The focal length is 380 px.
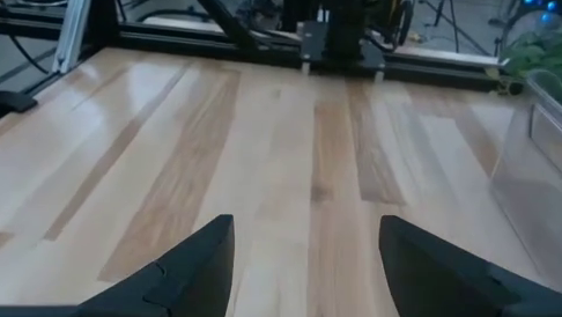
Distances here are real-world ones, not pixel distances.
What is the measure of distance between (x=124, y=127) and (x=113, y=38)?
0.255 meters

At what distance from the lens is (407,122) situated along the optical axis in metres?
0.455

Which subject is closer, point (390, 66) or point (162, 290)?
point (162, 290)

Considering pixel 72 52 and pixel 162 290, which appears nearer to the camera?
pixel 162 290

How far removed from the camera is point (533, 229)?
294mm

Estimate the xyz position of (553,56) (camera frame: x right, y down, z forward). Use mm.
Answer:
(324, -122, 452)

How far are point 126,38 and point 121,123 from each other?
238 mm

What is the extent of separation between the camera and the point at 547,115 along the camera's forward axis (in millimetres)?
275

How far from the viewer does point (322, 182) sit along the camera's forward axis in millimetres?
340

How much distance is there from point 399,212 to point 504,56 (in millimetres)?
301

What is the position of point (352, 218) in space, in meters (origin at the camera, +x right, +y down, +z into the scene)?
(0.057, 0.048, 0.304)

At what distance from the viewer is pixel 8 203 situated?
278 millimetres

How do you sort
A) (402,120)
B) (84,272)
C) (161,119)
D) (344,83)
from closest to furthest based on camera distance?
(84,272)
(161,119)
(402,120)
(344,83)

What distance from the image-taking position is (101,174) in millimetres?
317

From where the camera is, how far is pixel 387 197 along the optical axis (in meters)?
0.332

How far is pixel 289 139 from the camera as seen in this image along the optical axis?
39.5 cm

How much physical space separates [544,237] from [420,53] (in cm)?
41.3

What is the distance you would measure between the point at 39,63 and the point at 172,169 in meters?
0.309

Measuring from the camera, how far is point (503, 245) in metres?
0.296

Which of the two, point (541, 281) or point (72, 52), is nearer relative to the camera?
point (541, 281)

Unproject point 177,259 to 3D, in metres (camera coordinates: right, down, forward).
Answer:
(-0.021, 0.020, 0.074)

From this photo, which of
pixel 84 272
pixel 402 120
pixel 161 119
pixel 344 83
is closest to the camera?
pixel 84 272

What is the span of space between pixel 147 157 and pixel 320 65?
301 mm
